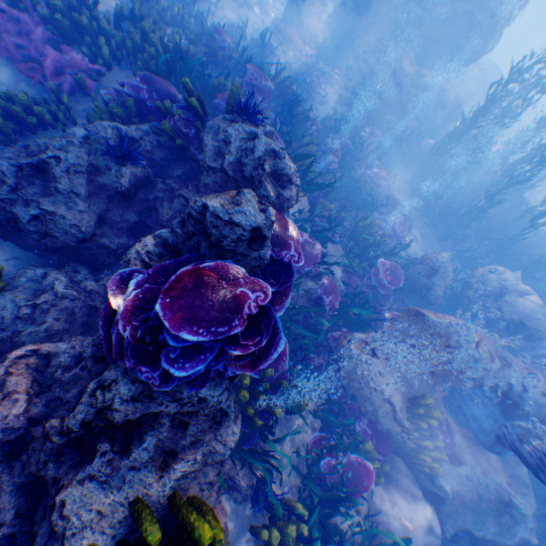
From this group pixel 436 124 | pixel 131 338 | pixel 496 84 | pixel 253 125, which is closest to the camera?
pixel 131 338

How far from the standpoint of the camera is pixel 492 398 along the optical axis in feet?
23.5

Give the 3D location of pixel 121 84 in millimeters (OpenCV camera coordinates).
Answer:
(-3046, -3784, 5492)

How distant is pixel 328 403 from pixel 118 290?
18.7 feet

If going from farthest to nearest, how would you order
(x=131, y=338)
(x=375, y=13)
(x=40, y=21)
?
(x=375, y=13) > (x=40, y=21) > (x=131, y=338)

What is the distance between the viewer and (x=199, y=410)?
257 centimetres

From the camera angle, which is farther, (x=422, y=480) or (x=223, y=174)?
(x=422, y=480)

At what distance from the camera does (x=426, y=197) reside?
1293 centimetres

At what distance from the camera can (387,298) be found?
905 centimetres

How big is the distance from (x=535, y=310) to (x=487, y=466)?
526 centimetres

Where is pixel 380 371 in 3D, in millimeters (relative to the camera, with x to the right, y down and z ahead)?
(2445, 2250, 6234)

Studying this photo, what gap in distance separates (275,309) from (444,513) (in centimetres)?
666

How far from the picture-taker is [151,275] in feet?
9.53

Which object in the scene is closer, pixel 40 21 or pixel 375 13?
pixel 40 21

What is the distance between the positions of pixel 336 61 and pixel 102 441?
911 inches

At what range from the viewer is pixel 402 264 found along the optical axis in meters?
10.4

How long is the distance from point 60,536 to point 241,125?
4.85 metres

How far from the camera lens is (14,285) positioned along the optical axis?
371 centimetres

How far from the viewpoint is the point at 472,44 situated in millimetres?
14688

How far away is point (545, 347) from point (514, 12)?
16239 mm

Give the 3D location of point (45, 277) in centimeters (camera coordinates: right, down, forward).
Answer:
(-327, 7, 393)

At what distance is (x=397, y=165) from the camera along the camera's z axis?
14.3 m
